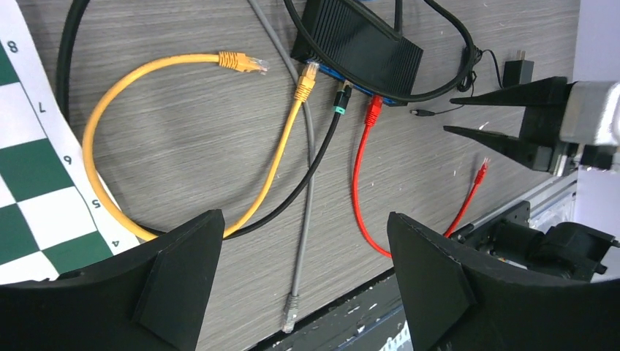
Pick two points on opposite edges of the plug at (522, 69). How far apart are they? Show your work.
Real size ~ 4.0 cm
Endpoints: (504, 69), (532, 69)
Apparent size = 532 - 504 = 28 px
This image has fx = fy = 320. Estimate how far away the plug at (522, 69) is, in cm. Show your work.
Depth = focal length * real size / apparent size = 320 * 4.0 / 28 = 45.7 cm
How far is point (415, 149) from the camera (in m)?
0.412
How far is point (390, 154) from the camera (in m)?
0.390
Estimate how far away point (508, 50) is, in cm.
47.6
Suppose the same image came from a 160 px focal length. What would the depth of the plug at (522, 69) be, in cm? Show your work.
Depth = focal length * real size / apparent size = 160 * 4.0 / 28 = 22.9 cm
